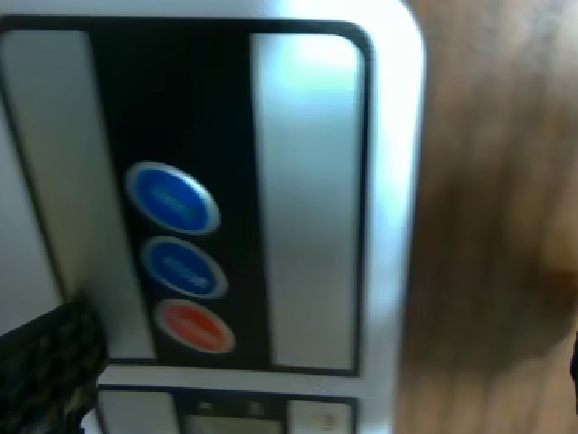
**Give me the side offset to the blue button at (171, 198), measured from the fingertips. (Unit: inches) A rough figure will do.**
Something like 1 in left.

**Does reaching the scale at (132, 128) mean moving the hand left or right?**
I'd say left.

